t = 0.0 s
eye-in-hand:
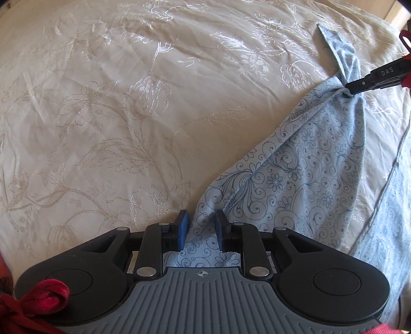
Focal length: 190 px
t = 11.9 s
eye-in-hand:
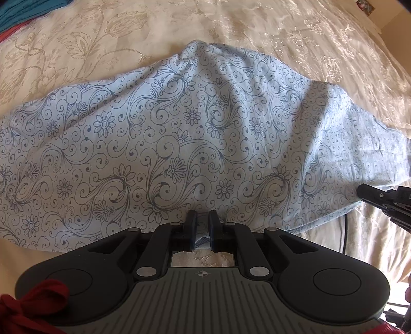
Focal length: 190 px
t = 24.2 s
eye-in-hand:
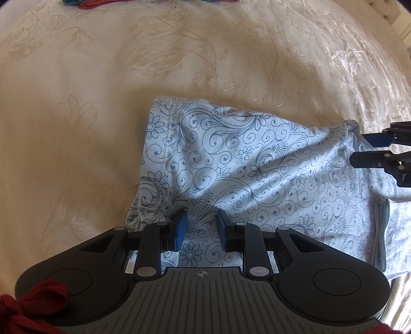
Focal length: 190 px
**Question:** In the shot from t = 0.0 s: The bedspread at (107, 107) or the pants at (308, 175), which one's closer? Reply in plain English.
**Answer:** The pants are closer to the camera.

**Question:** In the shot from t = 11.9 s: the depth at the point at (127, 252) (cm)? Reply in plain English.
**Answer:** That's 7.3 centimetres.

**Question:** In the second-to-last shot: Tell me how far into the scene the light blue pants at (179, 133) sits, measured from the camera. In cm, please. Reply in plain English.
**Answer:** It's roughly 16.0 centimetres from the lens.

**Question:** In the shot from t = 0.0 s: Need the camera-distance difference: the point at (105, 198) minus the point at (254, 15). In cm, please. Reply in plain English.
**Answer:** -11.7 centimetres.

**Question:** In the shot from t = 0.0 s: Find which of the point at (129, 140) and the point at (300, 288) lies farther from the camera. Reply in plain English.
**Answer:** The point at (129, 140) is deeper.

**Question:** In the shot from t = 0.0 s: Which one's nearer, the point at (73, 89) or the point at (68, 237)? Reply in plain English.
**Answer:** That's the point at (68, 237).

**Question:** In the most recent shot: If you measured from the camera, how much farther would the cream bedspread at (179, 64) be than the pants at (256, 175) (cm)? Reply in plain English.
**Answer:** 2.4 centimetres farther.

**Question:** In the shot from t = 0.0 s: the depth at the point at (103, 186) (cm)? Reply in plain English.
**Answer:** I'd say 16.5 centimetres.

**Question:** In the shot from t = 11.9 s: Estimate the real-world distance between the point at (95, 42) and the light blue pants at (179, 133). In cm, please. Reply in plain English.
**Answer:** Best guess: 16.3 centimetres.

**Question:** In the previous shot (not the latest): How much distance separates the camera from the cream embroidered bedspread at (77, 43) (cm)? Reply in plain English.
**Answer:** About 15.7 centimetres.

